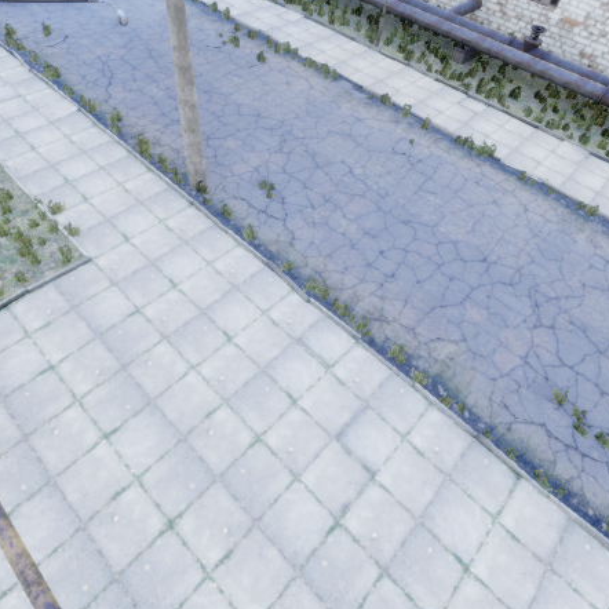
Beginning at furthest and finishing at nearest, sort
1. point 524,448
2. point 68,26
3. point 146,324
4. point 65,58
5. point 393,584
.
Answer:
point 68,26 → point 65,58 → point 146,324 → point 524,448 → point 393,584

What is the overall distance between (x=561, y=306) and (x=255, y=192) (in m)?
8.71

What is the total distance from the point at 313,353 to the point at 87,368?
15.3 ft

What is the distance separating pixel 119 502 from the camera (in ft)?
26.0

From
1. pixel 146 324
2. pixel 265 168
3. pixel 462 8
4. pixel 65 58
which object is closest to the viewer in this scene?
pixel 146 324

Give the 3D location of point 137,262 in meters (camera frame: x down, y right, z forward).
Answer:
(-1.08, -4.12, 10.82)

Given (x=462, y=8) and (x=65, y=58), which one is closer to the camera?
(x=65, y=58)

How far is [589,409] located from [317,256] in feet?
22.7

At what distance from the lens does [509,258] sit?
39.3 ft

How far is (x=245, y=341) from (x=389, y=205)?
19.8ft

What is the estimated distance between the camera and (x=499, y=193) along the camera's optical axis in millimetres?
13527

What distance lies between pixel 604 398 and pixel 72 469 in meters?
10.8

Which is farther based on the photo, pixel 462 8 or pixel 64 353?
pixel 462 8

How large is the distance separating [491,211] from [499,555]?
8.98 metres

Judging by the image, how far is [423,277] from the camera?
1132 centimetres

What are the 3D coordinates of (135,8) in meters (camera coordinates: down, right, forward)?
(-13.59, -7.74, 18.97)

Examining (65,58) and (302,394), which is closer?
(302,394)

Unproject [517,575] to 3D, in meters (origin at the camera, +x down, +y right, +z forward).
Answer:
(4.45, 3.55, 7.84)

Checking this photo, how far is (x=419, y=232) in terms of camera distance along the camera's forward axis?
12.3 meters

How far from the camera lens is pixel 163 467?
829 cm

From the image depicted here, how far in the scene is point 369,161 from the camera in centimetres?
1390

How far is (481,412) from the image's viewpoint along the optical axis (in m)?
9.39

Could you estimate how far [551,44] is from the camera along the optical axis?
19.3 meters
